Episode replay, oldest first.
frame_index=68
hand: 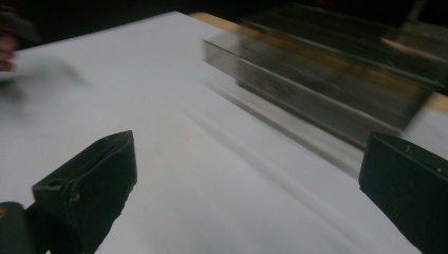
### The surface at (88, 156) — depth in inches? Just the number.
2.7

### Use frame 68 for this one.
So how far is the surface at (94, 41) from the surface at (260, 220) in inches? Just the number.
20.6

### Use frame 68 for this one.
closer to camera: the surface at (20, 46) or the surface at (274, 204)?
surface at (274, 204)

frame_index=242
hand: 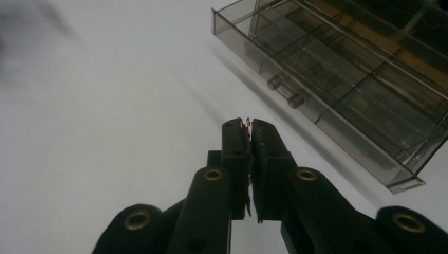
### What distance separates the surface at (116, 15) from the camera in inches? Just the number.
14.4

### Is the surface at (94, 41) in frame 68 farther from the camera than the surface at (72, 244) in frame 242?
yes

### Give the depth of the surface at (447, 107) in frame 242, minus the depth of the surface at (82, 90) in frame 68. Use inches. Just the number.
-4.2

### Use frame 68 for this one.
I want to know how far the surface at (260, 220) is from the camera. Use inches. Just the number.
8.5

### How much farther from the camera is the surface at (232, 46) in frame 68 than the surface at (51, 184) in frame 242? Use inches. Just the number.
3.7

